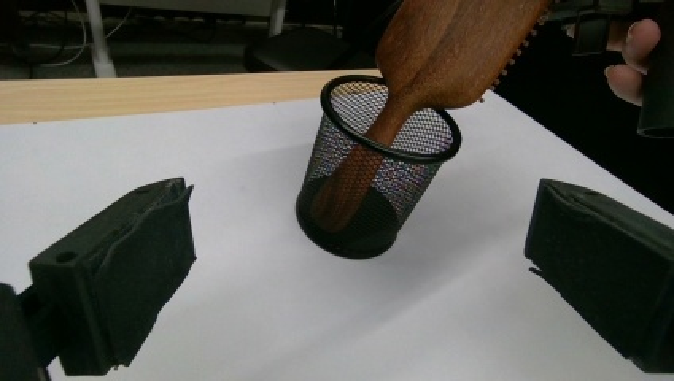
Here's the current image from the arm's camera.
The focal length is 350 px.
ok so the point at <216, 121> and the point at <178, 73>, which one is further away from the camera in this shot the point at <178, 73>
The point at <35, 53> farther than the point at <517, 288> by (millimetres)? 1071 millimetres
Which is farther from the spot the photo was taken from, the point at <218, 289> or the point at <244, 105>? the point at <244, 105>
